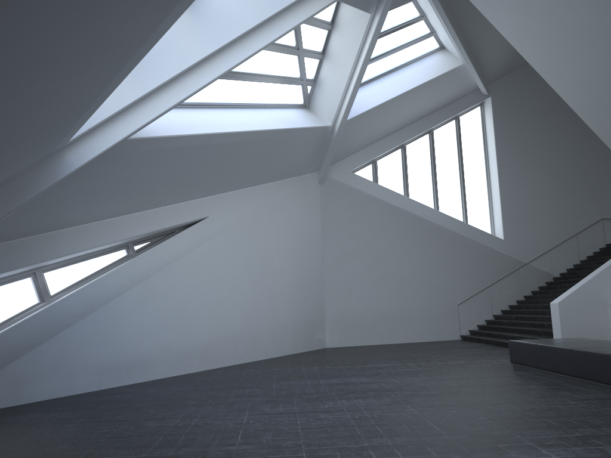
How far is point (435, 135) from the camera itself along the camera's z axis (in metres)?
21.0

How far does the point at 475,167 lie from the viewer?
21.4 m

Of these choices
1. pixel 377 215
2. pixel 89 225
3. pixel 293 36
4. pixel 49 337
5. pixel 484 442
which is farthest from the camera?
pixel 377 215

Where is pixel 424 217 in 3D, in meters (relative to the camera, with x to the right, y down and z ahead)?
(4.41, -0.41, 19.58)

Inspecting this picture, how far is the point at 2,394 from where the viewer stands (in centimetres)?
803

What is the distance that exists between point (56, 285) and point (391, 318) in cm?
1175

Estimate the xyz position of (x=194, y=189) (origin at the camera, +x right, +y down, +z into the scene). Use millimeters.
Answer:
(-2623, -935, 12474)

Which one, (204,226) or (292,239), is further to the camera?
(292,239)

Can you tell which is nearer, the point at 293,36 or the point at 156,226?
the point at 156,226

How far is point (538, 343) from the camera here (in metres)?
9.48

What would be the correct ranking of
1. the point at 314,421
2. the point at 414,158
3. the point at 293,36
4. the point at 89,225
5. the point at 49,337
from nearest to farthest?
the point at 314,421
the point at 49,337
the point at 89,225
the point at 293,36
the point at 414,158

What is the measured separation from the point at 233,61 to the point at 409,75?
1017 centimetres

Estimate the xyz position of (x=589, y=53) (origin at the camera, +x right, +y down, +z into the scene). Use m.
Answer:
(6.30, -3.88, 11.73)

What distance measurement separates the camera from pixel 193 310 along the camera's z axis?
1201 centimetres

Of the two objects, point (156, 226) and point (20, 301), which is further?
point (156, 226)

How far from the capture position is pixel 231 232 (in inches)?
535

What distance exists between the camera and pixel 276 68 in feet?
46.0

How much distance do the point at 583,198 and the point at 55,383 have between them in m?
21.2

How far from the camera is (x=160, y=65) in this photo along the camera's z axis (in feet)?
29.5

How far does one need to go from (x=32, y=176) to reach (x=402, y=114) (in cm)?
1376

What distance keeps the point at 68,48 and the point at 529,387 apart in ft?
25.9

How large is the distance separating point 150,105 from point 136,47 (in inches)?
176

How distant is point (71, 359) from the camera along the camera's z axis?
9.12m
